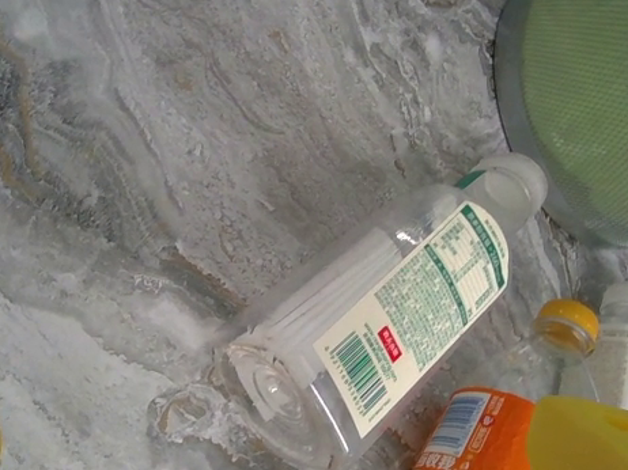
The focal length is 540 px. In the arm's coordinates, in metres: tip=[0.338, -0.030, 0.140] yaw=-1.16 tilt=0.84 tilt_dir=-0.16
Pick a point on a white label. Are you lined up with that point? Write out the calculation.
White label: at (388, 341)
Going straight down, the gripper lands at: (87, 387)
Error right in the image: about 0.088 m
Error up in the image: about 0.016 m
Image right, in the arm's axes = (cos(yaw), sin(yaw)) = (cos(-1.16), sin(-1.16)) = (0.399, -0.917)
Image up, in the arm's axes = (-sin(yaw), cos(yaw)) = (0.917, 0.399)
Move = error right * image right + error up * image up = 0.088 * (0.399, -0.917) + 0.016 * (0.917, 0.399) = (0.050, -0.074) m
New position = tip + move = (0.338, -0.030) + (0.050, -0.074) = (0.388, -0.104) m
Distance to move = sqrt(0.050^2 + (-0.074)^2) = 0.089 m
Lined up (within 0.02 m)? 0.089 >= 0.02, so no
